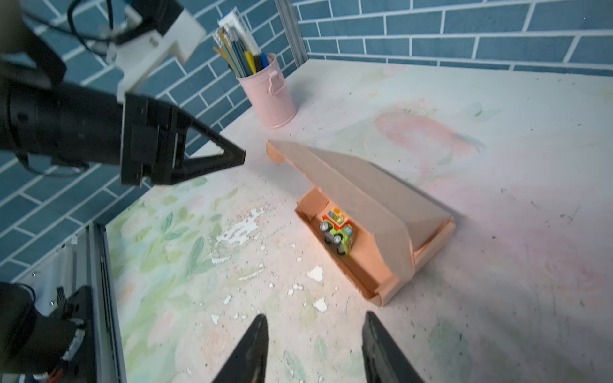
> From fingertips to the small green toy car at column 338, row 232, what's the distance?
It measures 178mm.
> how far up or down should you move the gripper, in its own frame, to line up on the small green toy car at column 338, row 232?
Move 67mm down.
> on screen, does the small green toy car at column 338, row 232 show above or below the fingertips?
In the picture, the small green toy car at column 338, row 232 is above the fingertips.
